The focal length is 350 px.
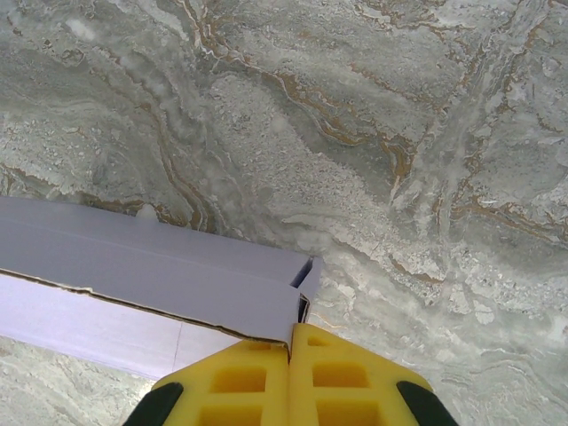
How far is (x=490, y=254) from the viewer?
23.5 cm

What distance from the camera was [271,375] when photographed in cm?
6.8

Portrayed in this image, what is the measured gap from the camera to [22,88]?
30.5 cm

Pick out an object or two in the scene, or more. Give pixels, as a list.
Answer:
- paper box (161, 271)

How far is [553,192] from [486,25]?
0.421 ft

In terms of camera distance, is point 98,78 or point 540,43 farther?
point 98,78

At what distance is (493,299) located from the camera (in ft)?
0.762

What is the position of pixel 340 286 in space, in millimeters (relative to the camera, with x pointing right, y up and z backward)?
(39, -52, -248)

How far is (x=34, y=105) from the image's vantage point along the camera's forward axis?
0.302 m

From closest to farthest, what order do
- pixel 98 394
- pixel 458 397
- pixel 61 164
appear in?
1. pixel 458 397
2. pixel 98 394
3. pixel 61 164

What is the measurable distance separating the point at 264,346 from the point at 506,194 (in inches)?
8.89

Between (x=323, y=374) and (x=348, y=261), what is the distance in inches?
7.13

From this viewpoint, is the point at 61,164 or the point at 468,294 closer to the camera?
the point at 468,294

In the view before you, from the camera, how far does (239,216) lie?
0.264m

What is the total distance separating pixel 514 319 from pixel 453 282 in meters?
0.045

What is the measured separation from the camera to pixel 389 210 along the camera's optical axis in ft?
0.813

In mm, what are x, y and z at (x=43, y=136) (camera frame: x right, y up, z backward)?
(-209, 67, -297)

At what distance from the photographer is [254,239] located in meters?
0.261
